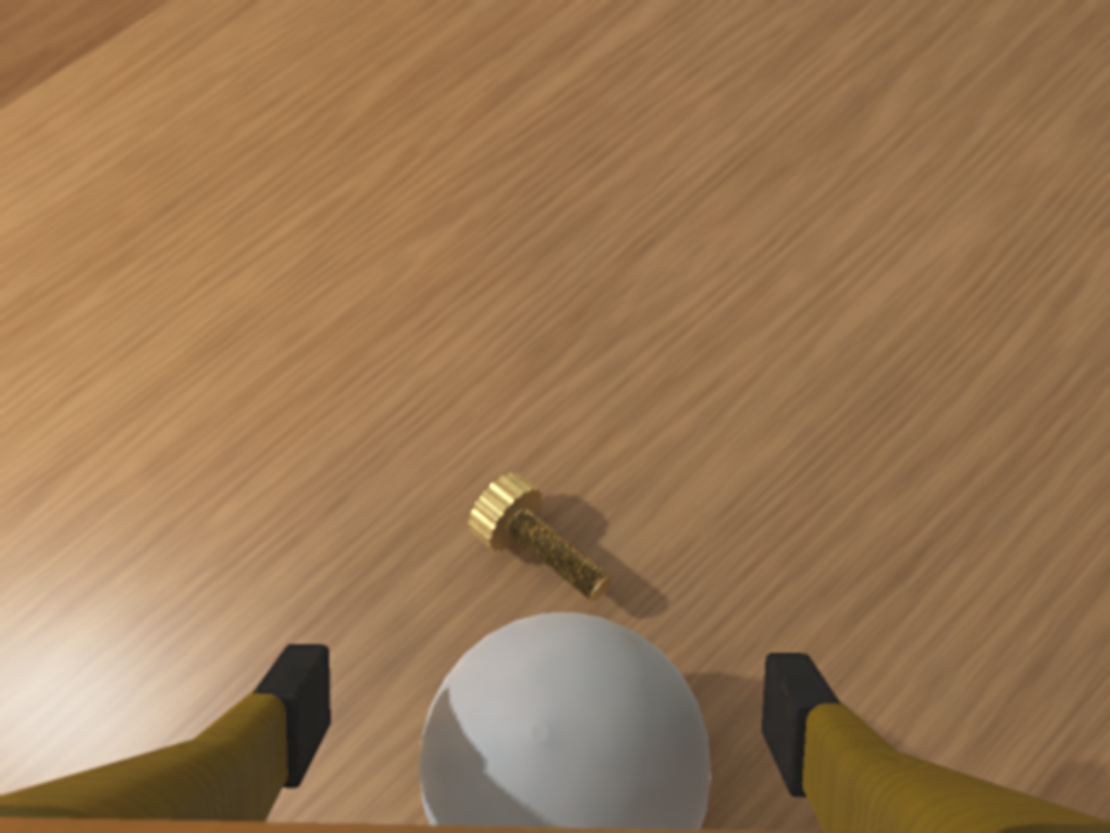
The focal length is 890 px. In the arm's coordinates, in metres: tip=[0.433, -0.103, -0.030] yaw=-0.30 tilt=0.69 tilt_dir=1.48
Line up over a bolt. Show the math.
Bolt: at (517, 521)
Where the gripper would land if lowered straight down: (582, 738)
Gap right in the image ≈ -0.015 m
Gap up in the image ≈ 0.049 m
Image right, in the arm's axes = (cos(yaw), sin(yaw)) = (cos(-0.30), sin(-0.30)) = (0.955, -0.296)
Image up, in the arm's axes = (-sin(yaw), cos(yaw)) = (0.296, 0.955)
Move = gap right · image right + gap up · image up = -0.015 · (0.955, -0.296) + 0.049 · (0.296, 0.955) = (0.000, 0.051) m
Goal = tip + move = (0.433, -0.103) + (0.000, 0.051) = (0.433, -0.052) m
Distance to move = √(0.000² + 0.051²) = 0.051 m
Already lined up (within 0.02 m)? 0.051 ≥ 0.02, so no
